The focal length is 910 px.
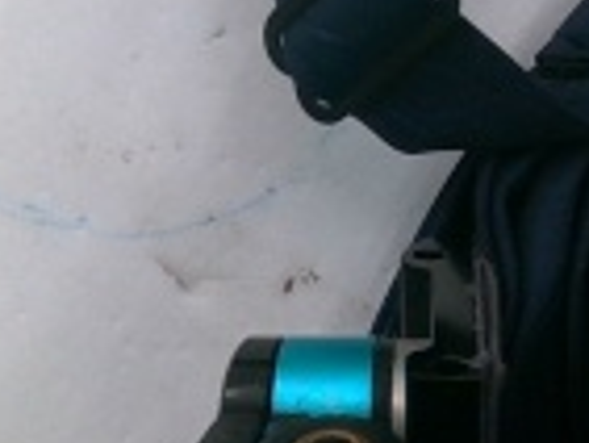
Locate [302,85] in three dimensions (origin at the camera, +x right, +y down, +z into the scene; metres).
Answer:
(0.001, -0.012, 0.080)

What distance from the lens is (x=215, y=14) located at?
0.122m

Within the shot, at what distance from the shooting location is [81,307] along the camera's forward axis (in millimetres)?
124

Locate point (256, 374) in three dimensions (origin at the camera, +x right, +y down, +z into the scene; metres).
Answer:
(-0.003, 0.014, 0.082)

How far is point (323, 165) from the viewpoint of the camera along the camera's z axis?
4.65 inches

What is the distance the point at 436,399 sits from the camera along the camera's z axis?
0.247 ft

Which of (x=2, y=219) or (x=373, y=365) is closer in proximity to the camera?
(x=373, y=365)

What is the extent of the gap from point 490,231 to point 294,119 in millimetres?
41

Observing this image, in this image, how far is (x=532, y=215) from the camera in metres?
0.084

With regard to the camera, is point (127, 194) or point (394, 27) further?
point (127, 194)

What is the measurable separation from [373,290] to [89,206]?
0.039 m

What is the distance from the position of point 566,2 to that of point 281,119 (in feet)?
0.129

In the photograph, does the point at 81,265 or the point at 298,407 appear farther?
the point at 81,265

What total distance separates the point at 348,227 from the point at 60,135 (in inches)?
1.57

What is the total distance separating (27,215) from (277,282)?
3.4cm

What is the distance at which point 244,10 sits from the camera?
0.121 meters

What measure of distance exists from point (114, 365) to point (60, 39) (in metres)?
0.043

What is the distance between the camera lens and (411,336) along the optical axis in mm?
84

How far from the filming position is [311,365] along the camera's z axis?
0.266ft

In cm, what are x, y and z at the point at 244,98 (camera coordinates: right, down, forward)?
(-0.6, -1.6, 12.1)

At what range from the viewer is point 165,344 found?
0.399ft
